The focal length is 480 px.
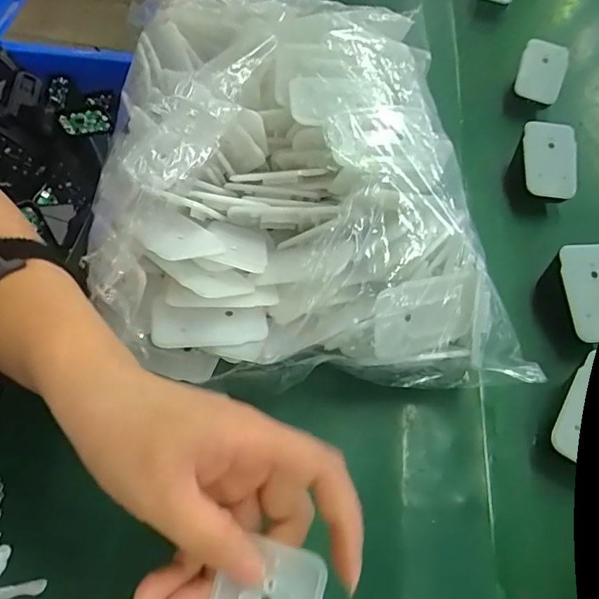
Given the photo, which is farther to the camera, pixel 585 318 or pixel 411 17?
pixel 411 17

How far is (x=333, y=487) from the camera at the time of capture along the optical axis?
193 mm

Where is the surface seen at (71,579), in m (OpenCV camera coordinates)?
(-0.122, 0.150, 0.261)

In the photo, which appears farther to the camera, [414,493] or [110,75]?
[110,75]

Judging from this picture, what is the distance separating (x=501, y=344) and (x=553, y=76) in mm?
312

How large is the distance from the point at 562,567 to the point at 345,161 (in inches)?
9.85

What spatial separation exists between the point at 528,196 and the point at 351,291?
0.203 meters

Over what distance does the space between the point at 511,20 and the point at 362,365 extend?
17.43 inches

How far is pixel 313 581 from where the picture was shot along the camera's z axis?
201mm

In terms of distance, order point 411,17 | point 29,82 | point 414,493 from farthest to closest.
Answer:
point 29,82 > point 411,17 > point 414,493

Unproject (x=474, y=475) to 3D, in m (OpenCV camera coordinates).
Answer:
(0.102, 0.103, 0.282)

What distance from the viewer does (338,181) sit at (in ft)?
1.022

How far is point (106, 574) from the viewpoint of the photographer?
267mm

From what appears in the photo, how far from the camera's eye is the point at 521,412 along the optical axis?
31.4 centimetres

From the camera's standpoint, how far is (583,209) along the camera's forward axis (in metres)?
0.417

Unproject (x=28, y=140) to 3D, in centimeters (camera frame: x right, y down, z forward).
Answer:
(-33.7, -19.8, 60.4)

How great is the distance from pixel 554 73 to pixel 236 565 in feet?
1.583

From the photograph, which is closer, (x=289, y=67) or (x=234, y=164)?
(x=289, y=67)

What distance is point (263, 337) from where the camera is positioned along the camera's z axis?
11.59 inches

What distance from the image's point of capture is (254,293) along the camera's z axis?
29.8cm

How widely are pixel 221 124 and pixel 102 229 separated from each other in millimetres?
101

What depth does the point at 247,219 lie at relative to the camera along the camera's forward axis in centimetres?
33.8

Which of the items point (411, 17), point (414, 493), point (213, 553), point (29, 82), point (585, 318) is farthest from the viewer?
point (29, 82)
